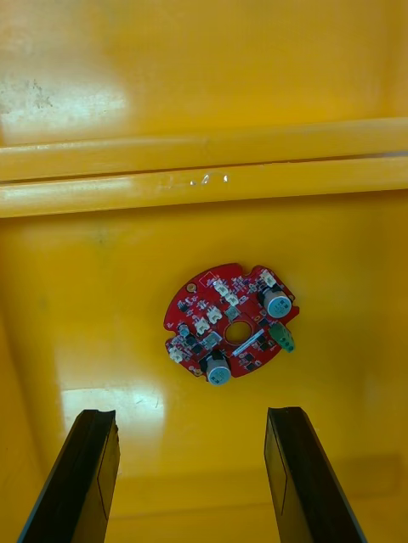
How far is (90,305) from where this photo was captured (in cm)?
23.3

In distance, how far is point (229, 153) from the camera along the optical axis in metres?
0.149

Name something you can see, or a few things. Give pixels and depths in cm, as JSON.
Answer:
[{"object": "round red circuit board", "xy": [230, 321], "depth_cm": 22.9}]

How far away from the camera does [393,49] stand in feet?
0.643

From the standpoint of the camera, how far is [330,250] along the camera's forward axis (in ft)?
0.747

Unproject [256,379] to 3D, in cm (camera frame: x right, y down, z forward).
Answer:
(4.6, 8.9, 25.4)

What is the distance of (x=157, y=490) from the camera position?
281mm

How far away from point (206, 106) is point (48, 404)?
0.242 meters

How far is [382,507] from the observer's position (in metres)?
0.280

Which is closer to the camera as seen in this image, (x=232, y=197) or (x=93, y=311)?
(x=232, y=197)

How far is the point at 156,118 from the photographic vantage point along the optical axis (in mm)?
202

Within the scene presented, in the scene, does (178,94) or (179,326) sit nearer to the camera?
(178,94)

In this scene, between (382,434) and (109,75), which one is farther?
(382,434)

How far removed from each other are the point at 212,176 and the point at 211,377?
138 millimetres

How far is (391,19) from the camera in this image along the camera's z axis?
19.2cm

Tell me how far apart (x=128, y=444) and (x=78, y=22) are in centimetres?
29.4

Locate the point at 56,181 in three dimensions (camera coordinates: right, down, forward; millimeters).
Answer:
(-63, -37, 149)

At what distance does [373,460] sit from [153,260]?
9.92 inches
